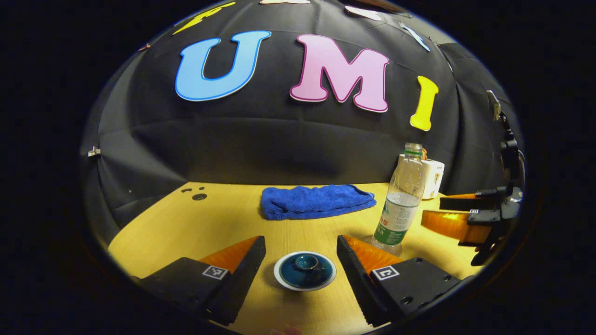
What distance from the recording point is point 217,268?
6.8 cm

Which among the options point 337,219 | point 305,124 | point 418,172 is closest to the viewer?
point 418,172

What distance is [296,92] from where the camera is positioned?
15.57 inches

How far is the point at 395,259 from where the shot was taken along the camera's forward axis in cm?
7.7

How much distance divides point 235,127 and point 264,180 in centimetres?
24.3

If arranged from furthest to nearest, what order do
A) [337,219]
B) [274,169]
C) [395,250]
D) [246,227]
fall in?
1. [274,169]
2. [337,219]
3. [246,227]
4. [395,250]

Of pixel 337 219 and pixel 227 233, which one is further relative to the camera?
pixel 337 219

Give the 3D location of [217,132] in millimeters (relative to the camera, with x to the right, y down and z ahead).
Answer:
(-266, -139, 424)

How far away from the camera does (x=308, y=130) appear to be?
460mm

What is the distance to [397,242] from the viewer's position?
19.3cm

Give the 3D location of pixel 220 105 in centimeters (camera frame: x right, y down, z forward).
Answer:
(-24.3, -22.8, 37.9)

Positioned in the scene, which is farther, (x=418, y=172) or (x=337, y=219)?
(x=337, y=219)

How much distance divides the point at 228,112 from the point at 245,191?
1.049ft

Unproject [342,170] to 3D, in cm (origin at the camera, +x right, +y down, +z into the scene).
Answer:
(17.0, 0.4, 55.0)

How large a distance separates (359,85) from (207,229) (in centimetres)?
65.0

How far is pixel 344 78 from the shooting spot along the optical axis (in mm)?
380

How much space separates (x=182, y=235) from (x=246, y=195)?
0.922 feet

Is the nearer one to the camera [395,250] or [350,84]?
[395,250]

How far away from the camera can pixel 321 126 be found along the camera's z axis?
456 millimetres

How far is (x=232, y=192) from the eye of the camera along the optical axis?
505mm

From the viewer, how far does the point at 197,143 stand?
0.429m

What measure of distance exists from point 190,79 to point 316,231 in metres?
0.627

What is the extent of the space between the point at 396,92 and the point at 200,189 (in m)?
0.874
